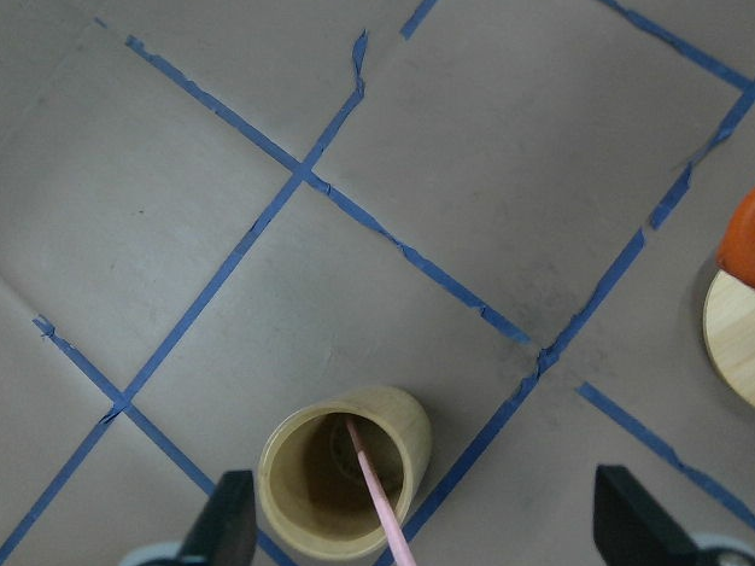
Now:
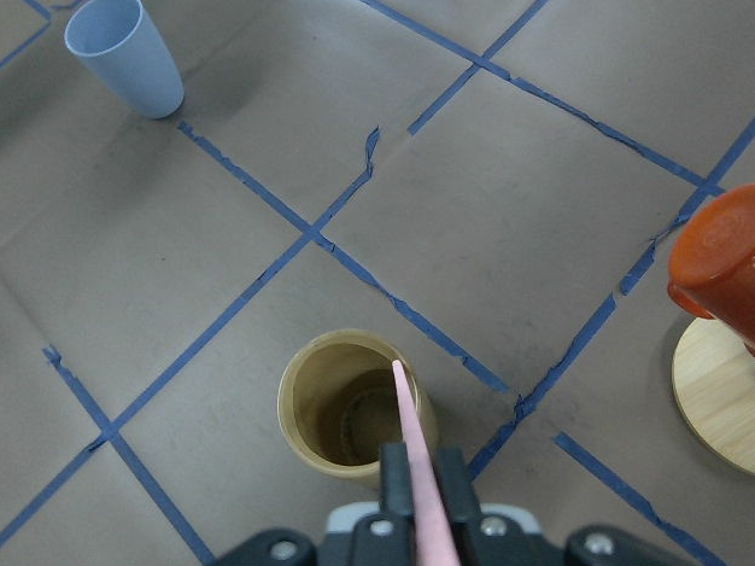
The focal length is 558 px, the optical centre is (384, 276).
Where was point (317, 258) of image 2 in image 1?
[313, 203]
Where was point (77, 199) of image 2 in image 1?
[29, 144]
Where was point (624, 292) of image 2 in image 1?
[654, 226]
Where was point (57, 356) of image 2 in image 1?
[50, 327]
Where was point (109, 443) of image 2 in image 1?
[123, 414]
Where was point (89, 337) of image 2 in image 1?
[79, 304]
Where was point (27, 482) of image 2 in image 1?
[50, 455]
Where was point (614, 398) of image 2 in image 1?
[641, 345]
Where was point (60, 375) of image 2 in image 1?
[58, 347]
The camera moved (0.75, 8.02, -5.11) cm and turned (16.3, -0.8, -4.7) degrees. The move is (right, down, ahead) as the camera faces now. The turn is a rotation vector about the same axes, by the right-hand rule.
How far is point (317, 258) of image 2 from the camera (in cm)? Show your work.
In image 1: (313, 203)
Lens distortion: small
Corrected for the turn = (313, 203) rotated by (-16.3, 0.8, 4.7) degrees = (320, 357)
Disparity in y = 357 − 258 = 99 px
Pixels from centre = 357 − 276 = 81 px
Depth = (focal length × move down − pixels from centre × move ahead) / disparity = (558 × 8.02 − 81 × (-5.11)) / 99 = (4475.16 − (-413.91)) / 99 = 4889.07 / 99 = 49.4 cm
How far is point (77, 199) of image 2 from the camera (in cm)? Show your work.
In image 1: (29, 144)
Lens distortion: small
Corrected for the turn = (29, 144) rotated by (-16.3, 0.8, 4.7) degrees = (56, 278)
Disparity in y = 278 − 199 = 79 px
Pixels from centre = 278 − 276 = 2 px
Depth = (focal length × move down − pixels from centre × move ahead) / disparity = (558 × 8.02 − 2 × (-5.11)) / 79 = (4475.16 − (-10.22)) / 79 = 4485.38 / 79 = 56.8 cm
